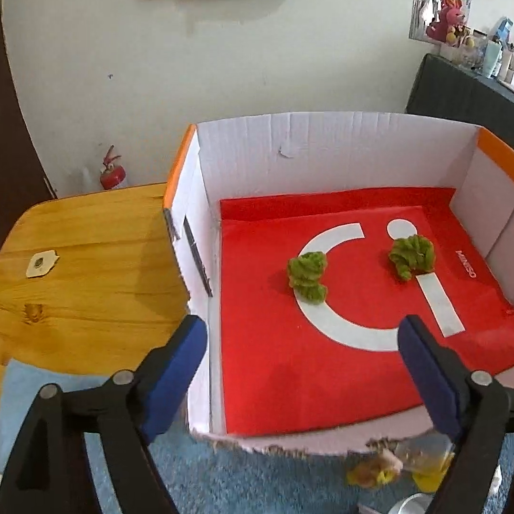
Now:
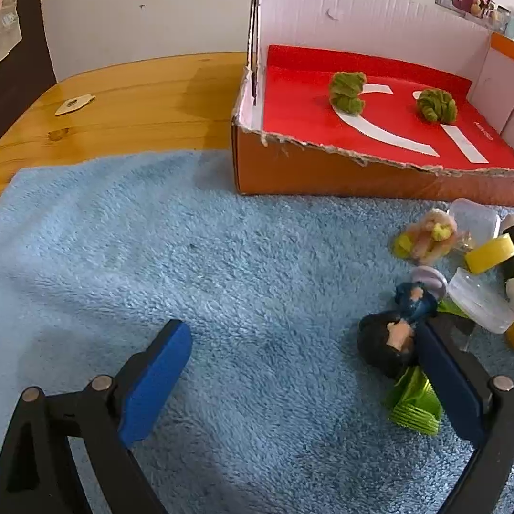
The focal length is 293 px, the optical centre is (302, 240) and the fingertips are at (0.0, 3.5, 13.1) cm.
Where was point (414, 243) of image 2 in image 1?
[361, 480]
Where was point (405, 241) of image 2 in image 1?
[355, 478]
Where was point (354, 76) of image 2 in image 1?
[311, 263]
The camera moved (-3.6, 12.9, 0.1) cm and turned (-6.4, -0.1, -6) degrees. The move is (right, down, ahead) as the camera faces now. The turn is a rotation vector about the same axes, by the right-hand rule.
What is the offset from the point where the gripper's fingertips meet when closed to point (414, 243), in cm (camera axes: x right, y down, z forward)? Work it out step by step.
In image 1: (361, 480)
Lens distortion: too large to triangulate
Depth ≈ 14.2 cm
Right of the camera ≈ 5.7 cm
Down from the camera ≈ 0.1 cm
Offset = (right, down, depth) − fingertips = (5.7, 0.1, 14.2) − (0.0, 3.5, 13.1) = (5.7, -3.4, 1.1) cm
Between the fingers? no
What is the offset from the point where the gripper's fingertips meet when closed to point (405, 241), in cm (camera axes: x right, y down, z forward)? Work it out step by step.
In image 1: (355, 478)
Lens distortion: too large to triangulate
Depth ≈ 14.4 cm
Right of the camera ≈ 5.3 cm
Down from the camera ≈ 0.1 cm
Offset = (right, down, depth) − fingertips = (5.3, 0.1, 14.4) − (0.0, 3.5, 13.1) = (5.3, -3.4, 1.3) cm
Between the fingers? no
